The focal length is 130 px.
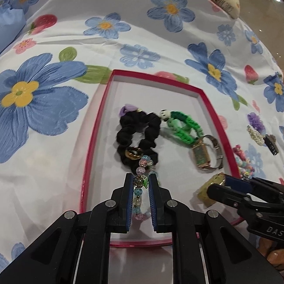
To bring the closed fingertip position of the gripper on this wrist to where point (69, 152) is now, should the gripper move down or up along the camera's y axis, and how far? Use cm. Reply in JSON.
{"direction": "up", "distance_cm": 2.3}

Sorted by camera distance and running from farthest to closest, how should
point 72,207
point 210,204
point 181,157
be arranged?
point 181,157
point 210,204
point 72,207

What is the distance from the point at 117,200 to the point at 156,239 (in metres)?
0.082

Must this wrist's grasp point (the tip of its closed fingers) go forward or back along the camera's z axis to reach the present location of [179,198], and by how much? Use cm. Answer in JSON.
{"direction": "forward", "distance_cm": 2.5}

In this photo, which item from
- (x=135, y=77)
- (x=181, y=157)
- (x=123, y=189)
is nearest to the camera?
(x=123, y=189)

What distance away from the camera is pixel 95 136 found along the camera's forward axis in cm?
16.3

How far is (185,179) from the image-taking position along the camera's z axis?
6.75 inches

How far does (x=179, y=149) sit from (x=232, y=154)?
0.096 metres

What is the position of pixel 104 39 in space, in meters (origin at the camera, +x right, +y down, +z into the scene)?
(-0.103, -0.286, 0.286)

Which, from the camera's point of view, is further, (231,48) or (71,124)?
(231,48)

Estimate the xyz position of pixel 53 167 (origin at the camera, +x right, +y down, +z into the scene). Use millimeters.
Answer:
(-103, 29, 130)

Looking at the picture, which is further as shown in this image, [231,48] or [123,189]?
[231,48]

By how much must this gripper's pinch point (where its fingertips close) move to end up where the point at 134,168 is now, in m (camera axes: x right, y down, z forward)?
(-0.007, -0.006, 0.022)

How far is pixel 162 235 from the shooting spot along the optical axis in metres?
0.121

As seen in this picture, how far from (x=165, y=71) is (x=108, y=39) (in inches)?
7.39

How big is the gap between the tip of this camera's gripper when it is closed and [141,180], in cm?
0.8

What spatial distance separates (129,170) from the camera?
0.523 feet

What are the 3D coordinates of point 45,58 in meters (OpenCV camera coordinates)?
(-0.230, -0.202, 0.213)

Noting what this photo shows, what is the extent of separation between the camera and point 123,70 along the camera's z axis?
0.817 feet

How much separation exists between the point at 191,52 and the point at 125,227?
54.4 cm

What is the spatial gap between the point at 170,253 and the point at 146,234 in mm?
38

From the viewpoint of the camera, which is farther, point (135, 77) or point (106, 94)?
point (135, 77)

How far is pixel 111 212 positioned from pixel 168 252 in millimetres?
98

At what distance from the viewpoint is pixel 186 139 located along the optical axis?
0.643ft

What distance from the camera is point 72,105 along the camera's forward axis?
0.184 m

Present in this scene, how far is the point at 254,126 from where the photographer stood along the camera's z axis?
34.7cm

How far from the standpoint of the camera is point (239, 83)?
47.1 centimetres
